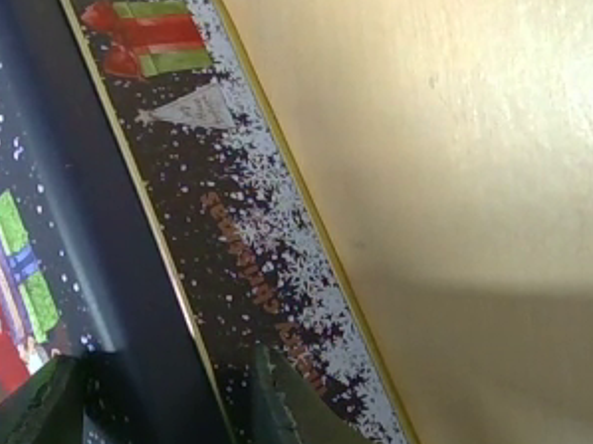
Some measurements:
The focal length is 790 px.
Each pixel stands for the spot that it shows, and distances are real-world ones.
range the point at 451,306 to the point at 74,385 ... 74mm
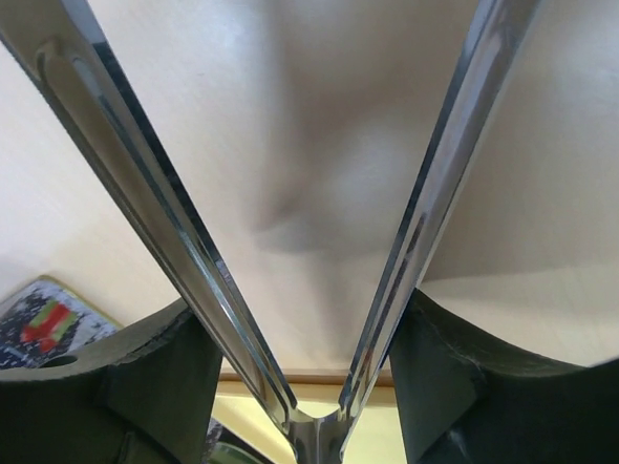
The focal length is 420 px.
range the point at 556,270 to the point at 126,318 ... 232mm
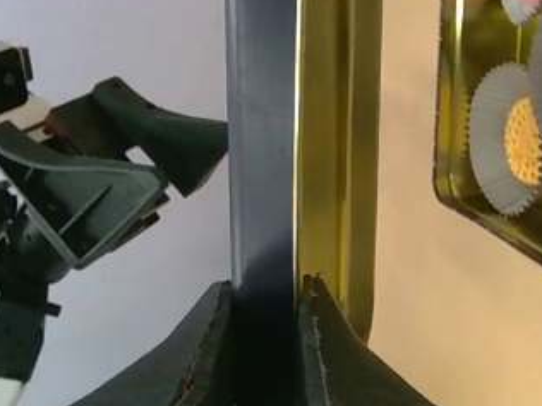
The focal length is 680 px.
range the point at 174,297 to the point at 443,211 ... 495mm
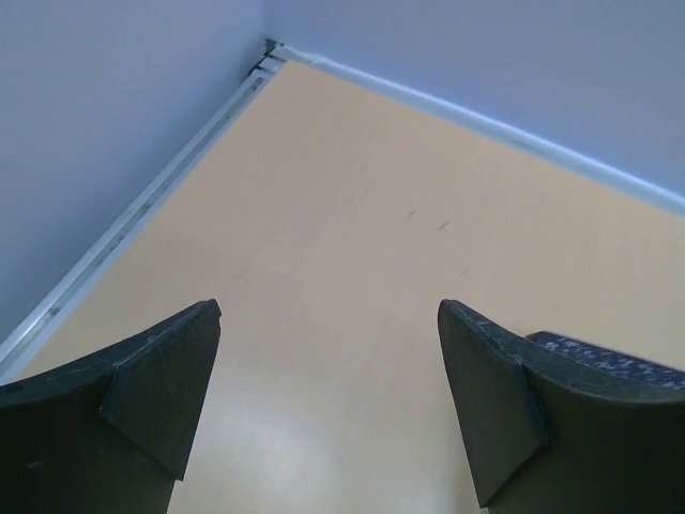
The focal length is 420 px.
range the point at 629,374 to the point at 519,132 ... 329mm
